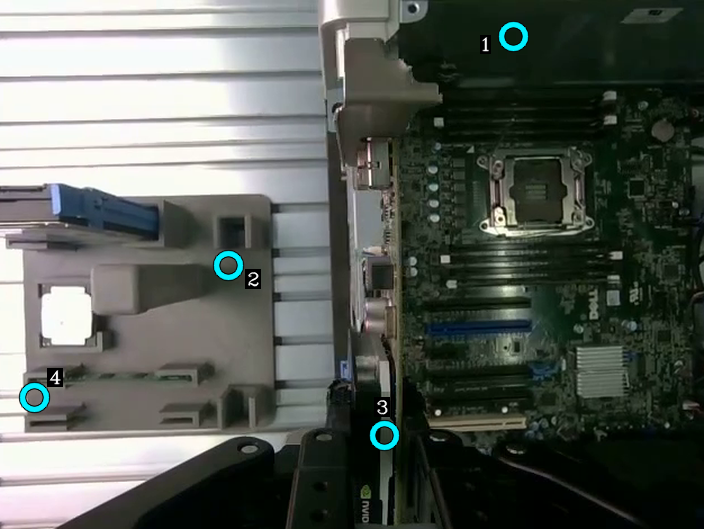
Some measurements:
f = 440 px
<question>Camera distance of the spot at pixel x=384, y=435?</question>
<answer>Relative to the camera, the spot at pixel x=384, y=435 sits at a depth of 131 mm.</answer>
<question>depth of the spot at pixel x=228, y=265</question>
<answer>The camera sees the spot at pixel x=228, y=265 at a depth of 393 mm.</answer>
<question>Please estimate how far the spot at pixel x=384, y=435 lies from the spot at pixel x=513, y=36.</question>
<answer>The spot at pixel x=384, y=435 and the spot at pixel x=513, y=36 are 274 mm apart.</answer>
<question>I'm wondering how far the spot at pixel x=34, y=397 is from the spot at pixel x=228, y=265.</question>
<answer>Measured point to point, the spot at pixel x=228, y=265 and the spot at pixel x=34, y=397 are 207 mm apart.</answer>
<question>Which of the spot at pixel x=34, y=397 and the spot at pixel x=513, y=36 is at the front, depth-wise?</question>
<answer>Between the spot at pixel x=34, y=397 and the spot at pixel x=513, y=36, the one that comes first in depth is the spot at pixel x=513, y=36.</answer>
